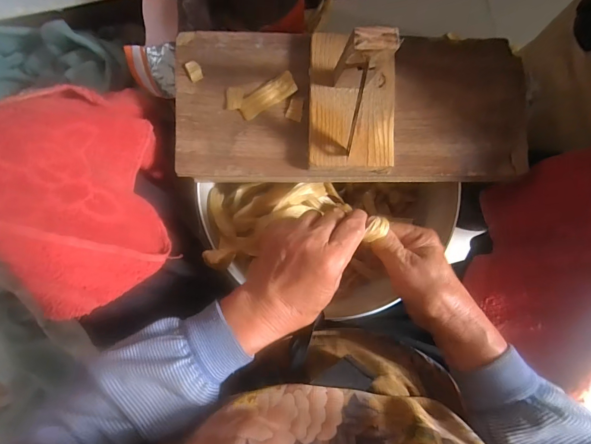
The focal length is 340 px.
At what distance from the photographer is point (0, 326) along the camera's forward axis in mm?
564

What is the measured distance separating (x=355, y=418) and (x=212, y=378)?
113 mm

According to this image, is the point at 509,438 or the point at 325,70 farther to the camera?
the point at 325,70

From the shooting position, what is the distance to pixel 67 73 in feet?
1.687

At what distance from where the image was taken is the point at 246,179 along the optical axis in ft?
1.241

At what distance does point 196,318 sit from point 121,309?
0.086 meters

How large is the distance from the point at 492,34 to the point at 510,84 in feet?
1.377

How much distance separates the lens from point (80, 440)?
23.4 centimetres

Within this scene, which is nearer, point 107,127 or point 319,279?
point 319,279

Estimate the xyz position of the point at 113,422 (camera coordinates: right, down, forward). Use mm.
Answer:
(-128, 141, 242)

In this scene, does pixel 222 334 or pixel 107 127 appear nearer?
pixel 222 334

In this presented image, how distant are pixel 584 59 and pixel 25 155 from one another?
56.8 cm

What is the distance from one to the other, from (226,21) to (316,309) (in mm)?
571

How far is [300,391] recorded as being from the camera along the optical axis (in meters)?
0.264

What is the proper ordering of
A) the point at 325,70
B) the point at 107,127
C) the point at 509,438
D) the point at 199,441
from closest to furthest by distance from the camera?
the point at 199,441 < the point at 509,438 < the point at 107,127 < the point at 325,70

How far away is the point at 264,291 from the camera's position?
286mm

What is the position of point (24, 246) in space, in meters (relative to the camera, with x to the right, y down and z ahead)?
(-0.211, 0.019, 0.267)

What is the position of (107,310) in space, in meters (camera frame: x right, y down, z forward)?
(-0.171, 0.081, 0.313)

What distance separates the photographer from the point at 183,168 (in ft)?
1.197

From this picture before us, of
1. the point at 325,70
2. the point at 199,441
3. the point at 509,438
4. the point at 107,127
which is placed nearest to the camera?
the point at 199,441

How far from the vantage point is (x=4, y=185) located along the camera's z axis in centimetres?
25.6

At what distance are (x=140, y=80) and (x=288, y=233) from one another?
0.378 m

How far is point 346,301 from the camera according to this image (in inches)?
18.16
